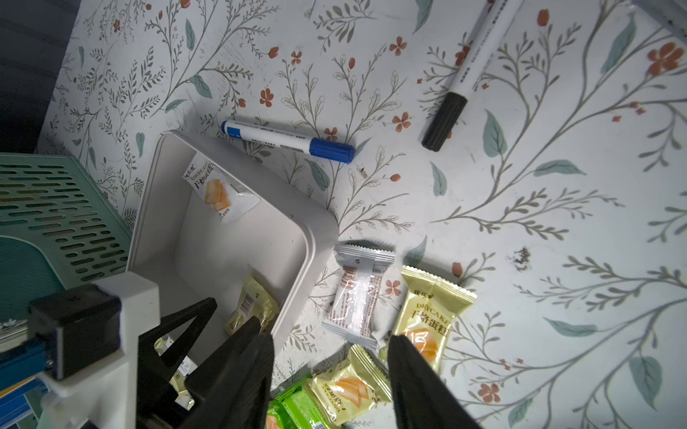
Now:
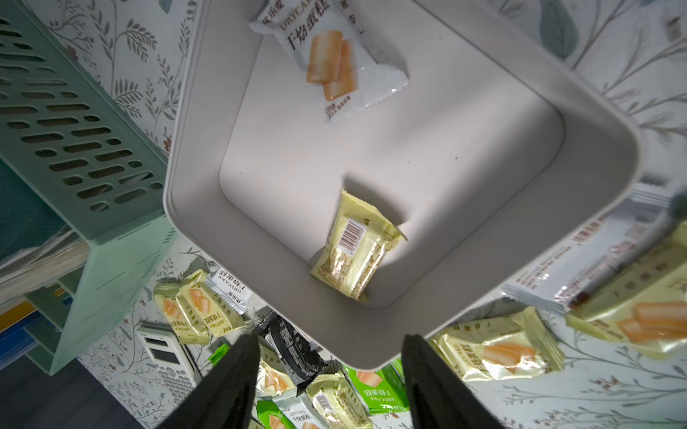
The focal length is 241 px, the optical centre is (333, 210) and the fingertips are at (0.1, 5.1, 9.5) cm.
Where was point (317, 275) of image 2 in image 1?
[226, 330]
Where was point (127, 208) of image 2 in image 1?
[99, 271]
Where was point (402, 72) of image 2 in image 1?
[255, 195]
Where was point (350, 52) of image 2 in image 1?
[224, 188]
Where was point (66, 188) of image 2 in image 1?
[65, 259]
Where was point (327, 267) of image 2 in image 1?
[232, 324]
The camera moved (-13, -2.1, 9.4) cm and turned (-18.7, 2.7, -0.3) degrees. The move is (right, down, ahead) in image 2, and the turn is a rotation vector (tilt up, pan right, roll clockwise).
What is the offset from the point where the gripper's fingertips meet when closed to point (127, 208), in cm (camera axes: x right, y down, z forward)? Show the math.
Same point in image 1: (99, 271)
Lens distortion: small
Without the rotation = (99, 271) rotated by (18.7, -2.7, 0.3) degrees = (83, 191)
Parallax in x = 83 - 127 = -44 px
Pixels from centre = 83 - 333 = -250 px
Depth = (focal length * move right - pixels from centre * move ahead) / parallax = (241 * (-13) - (-250) * 9.4) / (-44) = (-3133 - (-2350)) / (-44) = -783 / (-44) = 17.8 cm
Right of the camera = (x - centre x) * depth / focal length = (127 - 333) * 17.8 / 241 = -15.2 cm
Down from the camera = (y - centre y) * depth / focal length = (208 - 210) * 17.8 / 241 = -0.1 cm
From the fingertips = (right, down, depth) - fingertips = (-15.2, -0.1, 17.8) - (0.1, 5.1, 9.5) = (-15.3, -5.2, 8.3) cm
Between the fingers? no
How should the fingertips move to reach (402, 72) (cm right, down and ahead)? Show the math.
Same point in image 1: (255, 195)
Lens distortion: small
Without the rotation = (255, 195) rotated by (18.7, -2.7, 0.3) degrees = (236, 110)
Parallax in x = 236 - 402 = -166 px
Pixels from centre = 236 - 333 = -97 px
Depth = (focal length * move right - pixels from centre * move ahead) / parallax = (241 * (-13) - (-97) * 9.4) / (-166) = (-3133 - (-911.8)) / (-166) = -2221.2 / (-166) = 13.4 cm
Right of the camera ~ 3.8 cm
Down from the camera ~ -7.2 cm
From the fingertips = (right, down, depth) - fingertips = (3.8, -7.2, 13.4) - (0.1, 5.1, 9.5) = (3.7, -12.3, 3.9) cm
Between the fingers? no
